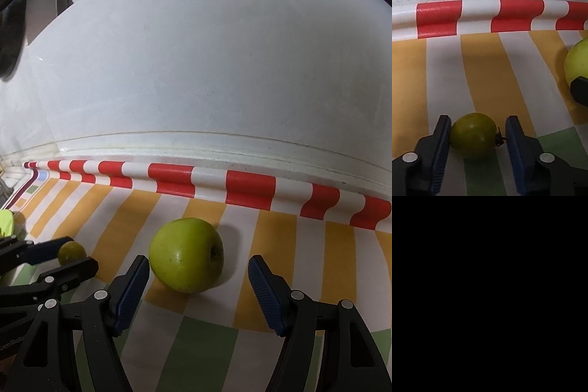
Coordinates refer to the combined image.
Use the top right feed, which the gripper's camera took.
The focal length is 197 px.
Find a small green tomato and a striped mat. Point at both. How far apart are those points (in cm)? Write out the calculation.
Small green tomato: pixel (473, 135), depth ≈ 10.3 cm
Striped mat: pixel (404, 84), depth ≈ 14.6 cm
Gap in the image plane ≈ 6.1 cm
Depth gap = 14.6 - 10.3 = 4.3 cm
Total distance = √(gap in the image plane² + depth gap²) = √(6.1² + 4.3²) = 7.5 cm
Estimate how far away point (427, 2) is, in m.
0.154
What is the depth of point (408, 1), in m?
0.151
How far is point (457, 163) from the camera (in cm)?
11.3
